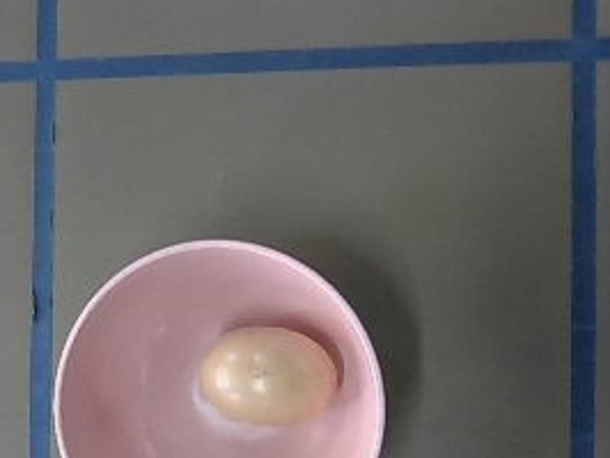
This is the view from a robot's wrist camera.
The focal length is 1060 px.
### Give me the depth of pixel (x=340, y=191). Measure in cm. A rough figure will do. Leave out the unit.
48

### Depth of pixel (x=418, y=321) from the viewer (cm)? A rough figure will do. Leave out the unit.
47

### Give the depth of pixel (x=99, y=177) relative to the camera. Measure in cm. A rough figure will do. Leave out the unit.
49

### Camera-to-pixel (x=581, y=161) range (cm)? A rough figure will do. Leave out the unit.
47

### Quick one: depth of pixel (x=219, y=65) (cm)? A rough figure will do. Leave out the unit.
49

